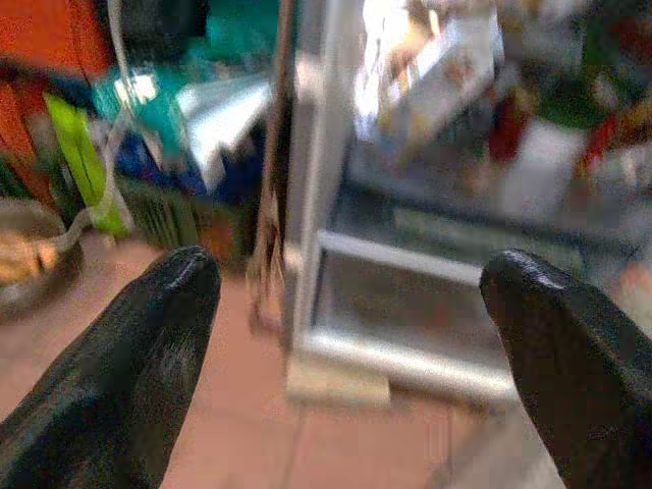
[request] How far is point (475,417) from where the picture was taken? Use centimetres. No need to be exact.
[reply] Looks like 81 cm.
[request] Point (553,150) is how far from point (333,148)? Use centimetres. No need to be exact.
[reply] They're about 29 cm apart.
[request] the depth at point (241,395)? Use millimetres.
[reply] I'd say 814 mm.
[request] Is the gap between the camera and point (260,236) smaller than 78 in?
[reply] Yes.
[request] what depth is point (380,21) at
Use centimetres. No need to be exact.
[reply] The depth is 50 cm.
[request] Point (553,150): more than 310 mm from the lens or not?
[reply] Yes.
